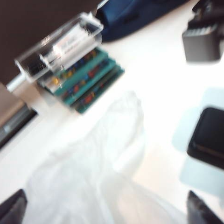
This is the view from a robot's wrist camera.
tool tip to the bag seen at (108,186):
212 mm.
